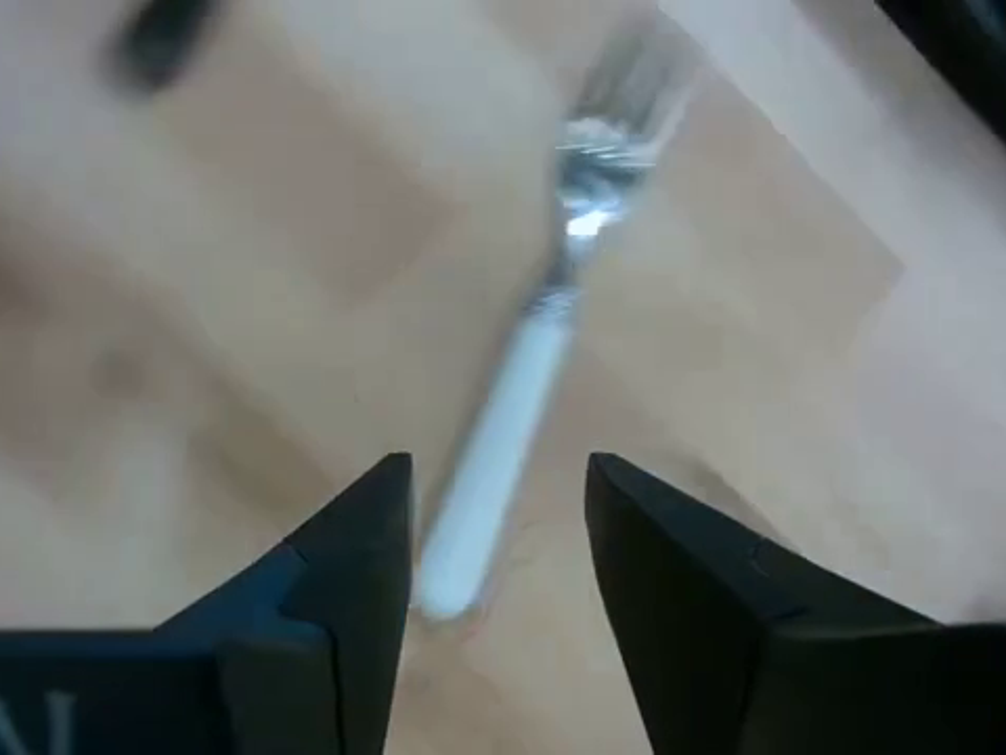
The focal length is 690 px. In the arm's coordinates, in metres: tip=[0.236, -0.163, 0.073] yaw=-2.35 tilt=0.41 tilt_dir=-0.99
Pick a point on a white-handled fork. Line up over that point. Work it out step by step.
White-handled fork: pixel (531, 399)
Going straight down, the gripper lands at: (461, 456)
Offset right in the picture ≈ 0.019 m
Offset up in the picture ≈ 0.016 m
Picture right, in the arm's axes = (cos(yaw), sin(yaw)) = (cos(-2.35), sin(-2.35)) = (-0.703, -0.711)
Picture up, in the arm's axes = (-sin(yaw), cos(yaw)) = (0.711, -0.703)
Move = offset right × picture right + offset up × picture up = 0.019 × (-0.703, -0.711) + 0.016 × (0.711, -0.703) = (-0.002, -0.025) m
New position = tip + move = (0.236, -0.163) + (-0.002, -0.025) = (0.234, -0.188) m
Length of the move = √((-0.002)² + (-0.025)²) = 0.025 m
Lined up to begin with (within 0.02 m)? 0.025 ≥ 0.02, so no
